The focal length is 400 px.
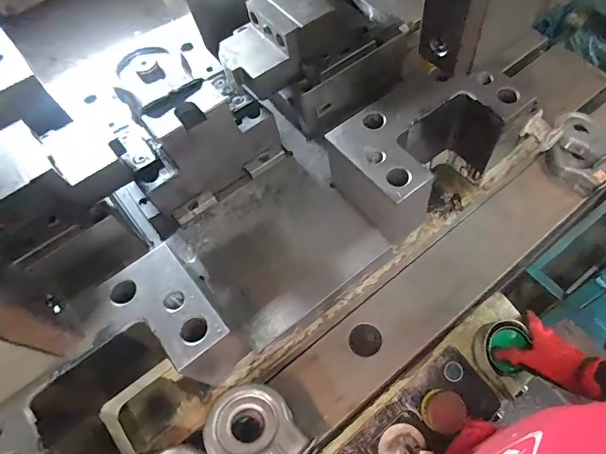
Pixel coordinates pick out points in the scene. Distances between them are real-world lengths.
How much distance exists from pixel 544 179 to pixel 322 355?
0.497 metres

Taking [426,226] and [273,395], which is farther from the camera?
[426,226]

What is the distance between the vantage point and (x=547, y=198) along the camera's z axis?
67.1 cm

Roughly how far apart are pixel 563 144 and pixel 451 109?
28.6 centimetres

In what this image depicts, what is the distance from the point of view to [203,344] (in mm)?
393

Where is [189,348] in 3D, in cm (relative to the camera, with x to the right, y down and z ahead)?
(-10.5, 11.7, 39.1)

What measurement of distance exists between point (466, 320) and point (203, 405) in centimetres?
40.3

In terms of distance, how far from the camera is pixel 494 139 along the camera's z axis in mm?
507

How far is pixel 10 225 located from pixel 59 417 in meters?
0.205

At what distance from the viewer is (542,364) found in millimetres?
479

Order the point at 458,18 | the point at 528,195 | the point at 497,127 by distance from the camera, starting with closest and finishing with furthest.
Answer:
the point at 458,18 < the point at 497,127 < the point at 528,195

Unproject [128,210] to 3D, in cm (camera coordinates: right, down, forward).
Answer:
(-23.0, -1.8, 58.6)

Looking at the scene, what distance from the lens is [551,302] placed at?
3.226 ft

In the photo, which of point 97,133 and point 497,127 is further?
point 97,133

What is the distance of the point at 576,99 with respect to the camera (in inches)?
28.58

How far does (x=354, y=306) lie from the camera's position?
1.940 ft

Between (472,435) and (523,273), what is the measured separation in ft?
2.487

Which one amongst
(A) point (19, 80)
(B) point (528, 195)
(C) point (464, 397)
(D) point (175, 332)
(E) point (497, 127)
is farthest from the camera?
(B) point (528, 195)

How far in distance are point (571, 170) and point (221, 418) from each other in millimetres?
681

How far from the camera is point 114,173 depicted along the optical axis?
52.2 cm

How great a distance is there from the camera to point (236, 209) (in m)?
0.591

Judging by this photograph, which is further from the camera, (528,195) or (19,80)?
(528,195)

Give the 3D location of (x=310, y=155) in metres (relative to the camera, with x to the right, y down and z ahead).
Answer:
(0.015, -0.103, 0.615)
